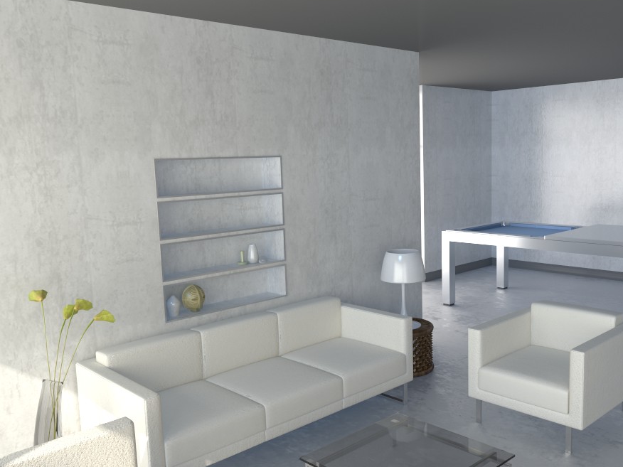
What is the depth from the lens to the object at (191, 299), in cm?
405.3
